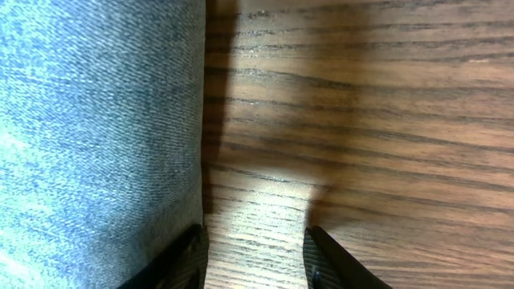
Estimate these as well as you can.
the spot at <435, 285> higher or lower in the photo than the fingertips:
lower
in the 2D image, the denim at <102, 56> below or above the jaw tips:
above
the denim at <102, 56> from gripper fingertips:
75 mm
